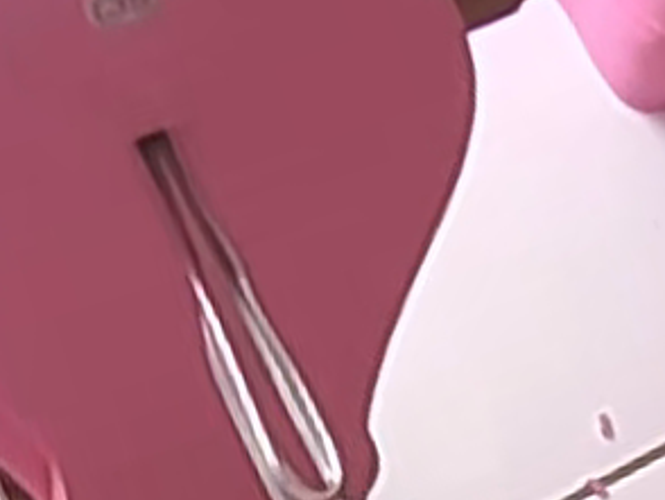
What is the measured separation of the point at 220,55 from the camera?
0.797 feet

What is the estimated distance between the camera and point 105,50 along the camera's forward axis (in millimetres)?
231

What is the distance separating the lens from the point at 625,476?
807 millimetres

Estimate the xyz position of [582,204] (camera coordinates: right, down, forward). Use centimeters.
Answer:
(14.7, -2.6, 94.8)

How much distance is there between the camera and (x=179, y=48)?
23.8 cm

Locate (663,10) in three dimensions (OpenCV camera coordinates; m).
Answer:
(0.167, -0.121, 0.807)

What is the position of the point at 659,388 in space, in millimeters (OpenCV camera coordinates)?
(190, 81, 943)

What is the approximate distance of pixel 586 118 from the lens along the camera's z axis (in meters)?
0.94

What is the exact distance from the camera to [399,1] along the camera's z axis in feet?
0.83

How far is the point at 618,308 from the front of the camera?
3.115ft

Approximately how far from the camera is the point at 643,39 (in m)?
0.86

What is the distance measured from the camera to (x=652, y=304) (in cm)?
93.8
